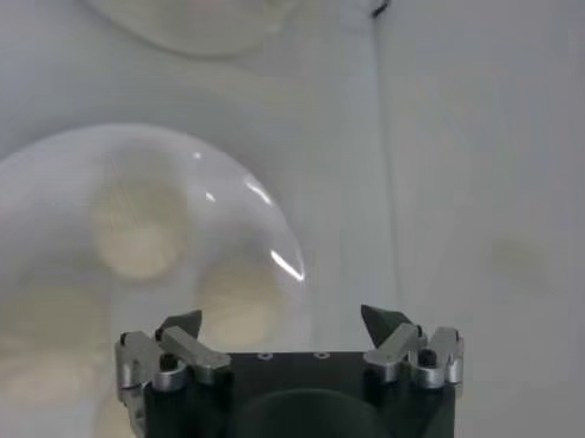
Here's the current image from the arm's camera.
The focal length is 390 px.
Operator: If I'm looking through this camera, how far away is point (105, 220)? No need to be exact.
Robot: 30 cm.
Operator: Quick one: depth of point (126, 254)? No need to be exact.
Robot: 31 cm.
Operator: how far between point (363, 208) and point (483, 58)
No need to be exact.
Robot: 22 cm.
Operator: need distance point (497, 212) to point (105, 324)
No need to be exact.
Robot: 41 cm.
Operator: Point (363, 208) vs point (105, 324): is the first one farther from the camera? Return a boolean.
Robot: True
